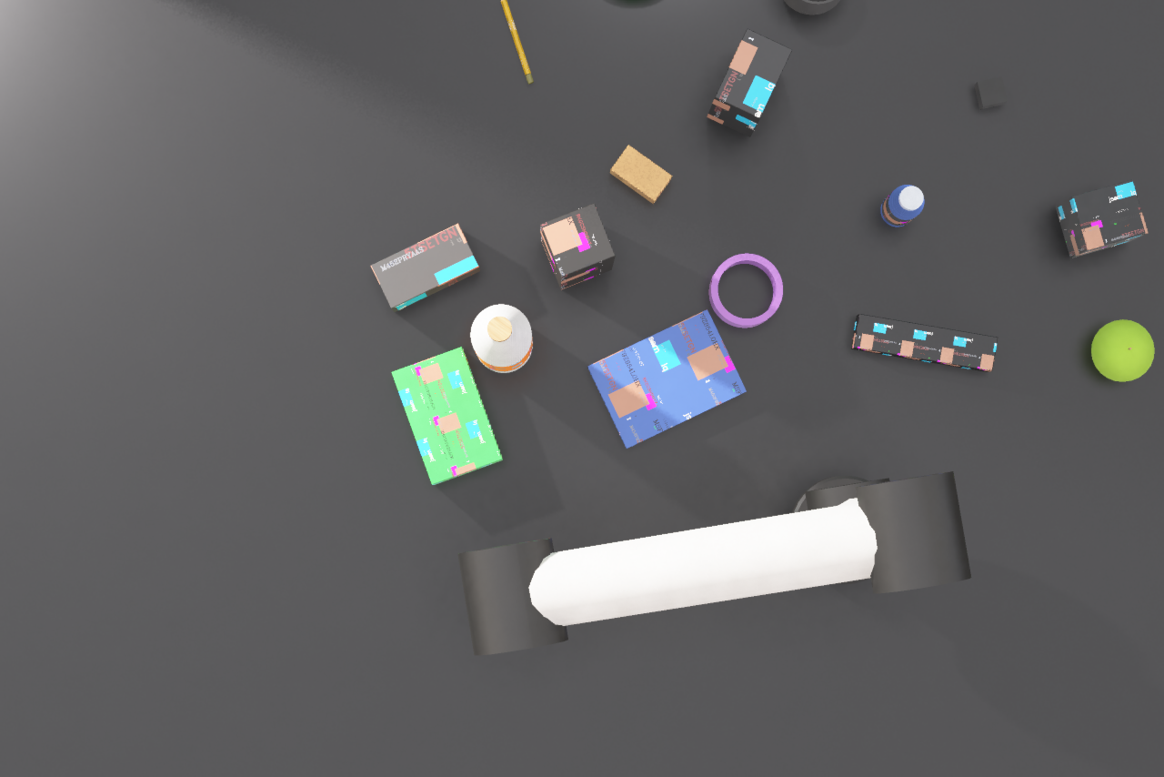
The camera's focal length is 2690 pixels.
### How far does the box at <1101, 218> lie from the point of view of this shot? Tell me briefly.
Somewhere near 3.43 meters.

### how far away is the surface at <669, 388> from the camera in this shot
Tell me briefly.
It's about 3.50 meters away.

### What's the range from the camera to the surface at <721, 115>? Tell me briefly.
The depth is 3.48 meters.

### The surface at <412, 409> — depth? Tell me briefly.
The depth is 3.46 meters.

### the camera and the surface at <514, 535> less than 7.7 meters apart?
Yes

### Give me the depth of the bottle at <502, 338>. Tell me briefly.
The camera is 3.23 meters from the bottle at <502, 338>.

